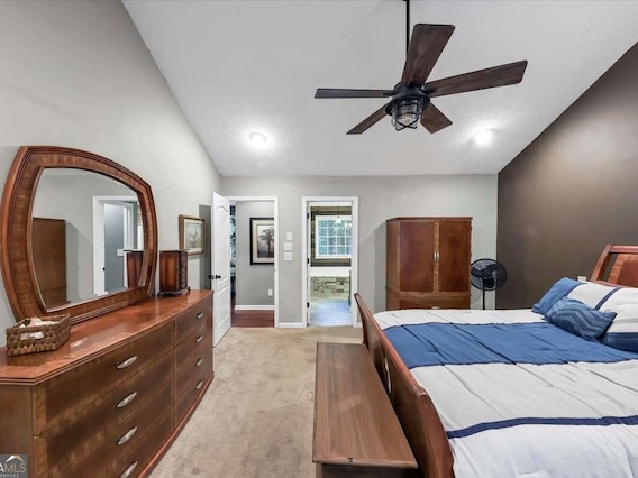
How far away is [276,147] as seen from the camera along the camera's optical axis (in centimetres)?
378

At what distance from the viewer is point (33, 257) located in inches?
59.0

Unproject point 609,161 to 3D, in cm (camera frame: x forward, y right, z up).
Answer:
(271, 278, 75)

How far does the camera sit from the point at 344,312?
530 centimetres

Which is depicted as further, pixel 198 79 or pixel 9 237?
pixel 198 79

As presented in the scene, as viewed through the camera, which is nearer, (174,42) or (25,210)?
(25,210)

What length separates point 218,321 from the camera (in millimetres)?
3811

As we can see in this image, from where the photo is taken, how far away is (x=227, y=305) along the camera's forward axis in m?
4.28

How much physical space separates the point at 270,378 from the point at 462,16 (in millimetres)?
3700

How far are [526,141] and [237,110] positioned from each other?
369 centimetres

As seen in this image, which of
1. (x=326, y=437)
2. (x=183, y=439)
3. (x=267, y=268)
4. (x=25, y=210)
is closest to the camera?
(x=326, y=437)

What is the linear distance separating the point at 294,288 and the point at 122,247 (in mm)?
2659

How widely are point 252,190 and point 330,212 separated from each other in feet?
11.4

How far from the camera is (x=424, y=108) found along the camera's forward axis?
188 cm

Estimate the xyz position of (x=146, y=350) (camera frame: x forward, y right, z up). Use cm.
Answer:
(166, -103, -67)

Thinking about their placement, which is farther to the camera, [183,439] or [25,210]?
[183,439]

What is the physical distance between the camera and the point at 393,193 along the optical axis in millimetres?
4440

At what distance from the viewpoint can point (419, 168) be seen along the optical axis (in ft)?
13.9

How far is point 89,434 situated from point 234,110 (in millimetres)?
3015

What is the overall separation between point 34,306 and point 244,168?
313 cm

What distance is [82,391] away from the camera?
1.25 meters

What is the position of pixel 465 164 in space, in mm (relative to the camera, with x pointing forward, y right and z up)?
(4163, 2171, 1104)

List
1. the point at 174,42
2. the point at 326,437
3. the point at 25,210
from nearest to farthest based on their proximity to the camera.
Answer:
1. the point at 326,437
2. the point at 25,210
3. the point at 174,42
